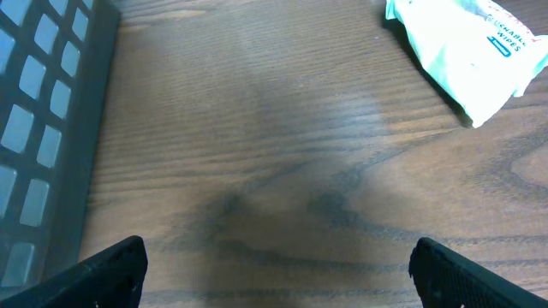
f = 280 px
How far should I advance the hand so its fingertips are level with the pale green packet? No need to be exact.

0.12 m

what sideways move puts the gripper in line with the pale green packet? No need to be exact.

Right 0.14 m

